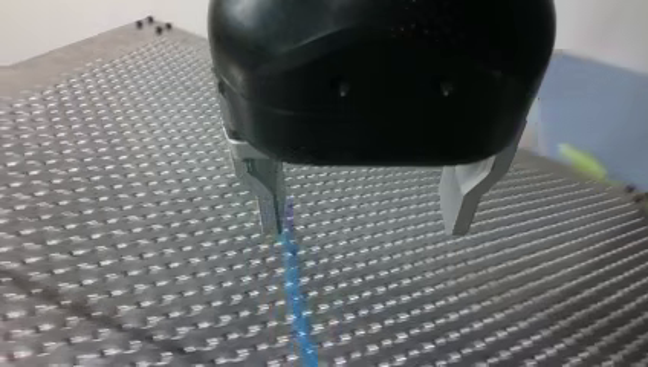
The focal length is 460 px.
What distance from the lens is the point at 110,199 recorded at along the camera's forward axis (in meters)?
0.375

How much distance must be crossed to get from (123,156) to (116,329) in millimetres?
192

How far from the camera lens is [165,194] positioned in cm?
39.8

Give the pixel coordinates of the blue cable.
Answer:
(295, 298)

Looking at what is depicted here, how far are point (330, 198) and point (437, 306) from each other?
15.0 cm

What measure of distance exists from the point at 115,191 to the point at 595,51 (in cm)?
112.7

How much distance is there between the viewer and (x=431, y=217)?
0.484m

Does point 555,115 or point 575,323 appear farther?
point 555,115

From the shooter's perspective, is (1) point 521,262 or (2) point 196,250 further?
(1) point 521,262

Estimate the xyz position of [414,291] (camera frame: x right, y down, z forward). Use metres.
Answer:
(0.072, 0.081, 0.385)

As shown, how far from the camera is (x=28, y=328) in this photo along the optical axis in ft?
0.884

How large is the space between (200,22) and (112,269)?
0.542 m

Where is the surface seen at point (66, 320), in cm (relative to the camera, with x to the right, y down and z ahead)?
(-15.7, 7.6, 28.0)

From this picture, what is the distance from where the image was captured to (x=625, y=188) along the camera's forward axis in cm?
69.7

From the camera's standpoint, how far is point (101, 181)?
39.0 centimetres

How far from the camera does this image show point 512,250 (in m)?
0.473

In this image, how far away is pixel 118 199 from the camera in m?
0.378

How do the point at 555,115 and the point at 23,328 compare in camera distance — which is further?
the point at 555,115
